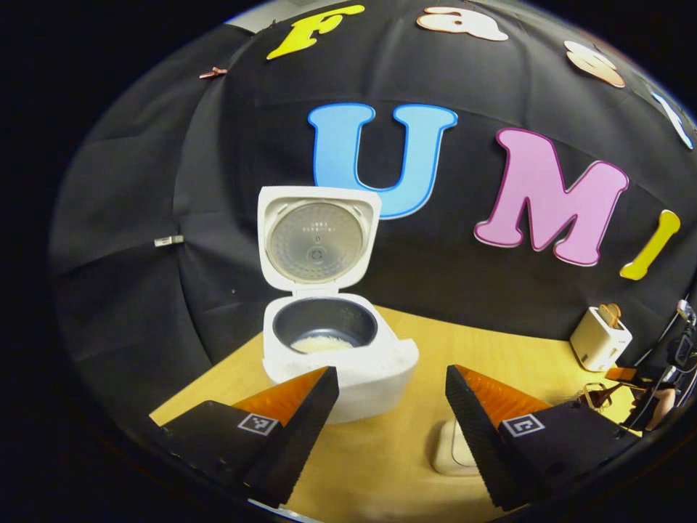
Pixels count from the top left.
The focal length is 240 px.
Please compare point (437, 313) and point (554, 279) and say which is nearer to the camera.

Point (554, 279)

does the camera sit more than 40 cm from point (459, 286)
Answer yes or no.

Yes

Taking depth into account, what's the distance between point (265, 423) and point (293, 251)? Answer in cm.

41.6 cm

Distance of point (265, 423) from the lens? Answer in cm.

6.8 cm

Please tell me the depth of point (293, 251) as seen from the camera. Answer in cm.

46.6 cm

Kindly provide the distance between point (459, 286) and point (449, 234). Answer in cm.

16.7 cm

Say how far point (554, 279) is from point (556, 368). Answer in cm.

30.6 cm

